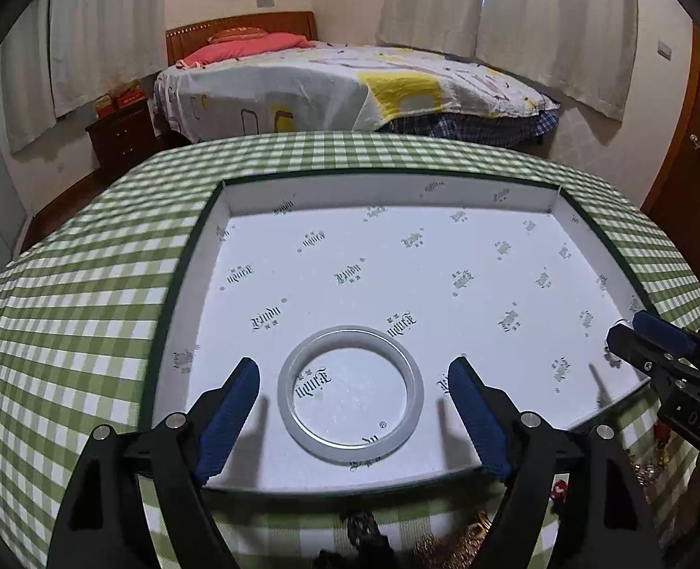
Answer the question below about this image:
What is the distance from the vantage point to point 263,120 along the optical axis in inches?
24.01

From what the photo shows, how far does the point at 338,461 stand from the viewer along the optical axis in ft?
0.362

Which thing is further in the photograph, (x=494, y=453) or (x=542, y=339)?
(x=542, y=339)

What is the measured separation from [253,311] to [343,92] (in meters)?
0.421

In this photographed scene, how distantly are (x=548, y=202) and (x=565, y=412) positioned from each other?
218 millimetres

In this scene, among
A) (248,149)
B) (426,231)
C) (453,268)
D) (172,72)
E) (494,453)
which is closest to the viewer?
(494,453)

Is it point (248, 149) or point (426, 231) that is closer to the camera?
point (426, 231)

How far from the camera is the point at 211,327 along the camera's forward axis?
0.507 ft

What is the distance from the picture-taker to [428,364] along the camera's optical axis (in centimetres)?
14.4

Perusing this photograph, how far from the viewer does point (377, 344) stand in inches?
5.73

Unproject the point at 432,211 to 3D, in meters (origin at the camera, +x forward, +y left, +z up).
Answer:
(0.232, -0.070, 0.062)

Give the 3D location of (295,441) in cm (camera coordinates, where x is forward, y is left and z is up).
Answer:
(11.5, 2.5, -7.1)

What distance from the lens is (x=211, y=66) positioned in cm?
107.7

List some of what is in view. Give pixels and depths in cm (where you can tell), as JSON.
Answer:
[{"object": "dark chain", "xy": [364, 523]}, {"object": "white printed box tray", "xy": [448, 192], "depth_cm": 23.2}, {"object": "pale translucent bangle", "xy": [351, 390]}, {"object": "bed", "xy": [345, 94], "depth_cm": 40.7}]

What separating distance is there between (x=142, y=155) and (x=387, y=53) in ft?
5.342

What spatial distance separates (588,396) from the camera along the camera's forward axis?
0.123 m

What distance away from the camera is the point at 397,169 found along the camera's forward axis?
217 millimetres

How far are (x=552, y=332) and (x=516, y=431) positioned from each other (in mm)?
123
